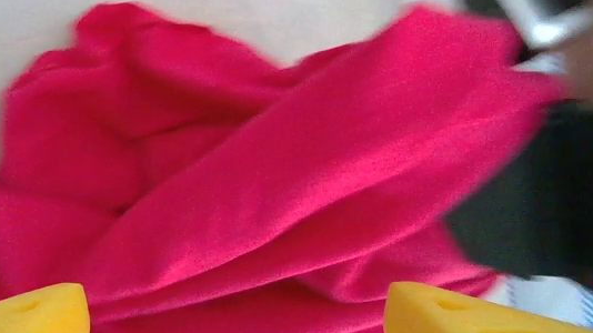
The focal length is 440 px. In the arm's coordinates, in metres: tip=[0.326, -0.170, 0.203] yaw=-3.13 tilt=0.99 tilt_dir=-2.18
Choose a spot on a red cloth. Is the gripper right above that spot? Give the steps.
Red cloth: at (234, 203)
Where the gripper would land: (0, 288)
Error right in the picture: about 0.034 m
Error up in the picture: about 0.030 m
Picture right, in the arm's axes = (cos(yaw), sin(yaw)) = (cos(-3.13), sin(-3.13)) = (-1.000, -0.012)
Picture up, in the arm's axes = (-sin(yaw), cos(yaw)) = (0.012, -1.000)
Move = error right * picture right + error up * picture up = 0.034 * (-1.000, -0.012) + 0.030 * (0.012, -1.000) = (-0.034, -0.030) m
New position = tip + move = (0.326, -0.170) + (-0.034, -0.030) = (0.292, -0.200) m
Length of the move = sqrt((-0.034)^2 + (-0.030)^2) = 0.045 m
Lined up (within 0.02 m)? 0.045 >= 0.02, so no
